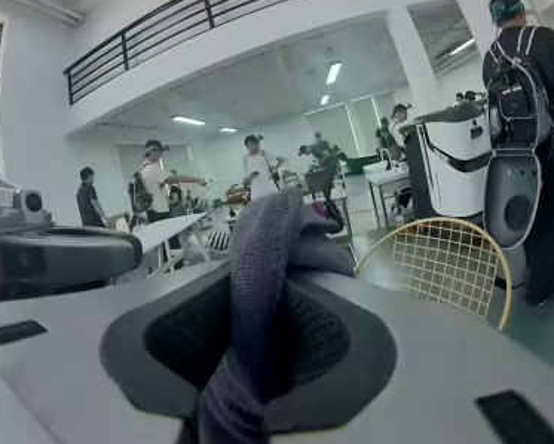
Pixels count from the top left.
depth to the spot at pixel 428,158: 165 cm
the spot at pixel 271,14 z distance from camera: 179 cm
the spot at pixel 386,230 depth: 238 cm
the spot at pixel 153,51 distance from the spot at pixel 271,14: 180 cm
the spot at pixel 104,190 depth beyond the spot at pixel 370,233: 129 cm
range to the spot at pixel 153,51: 225 cm
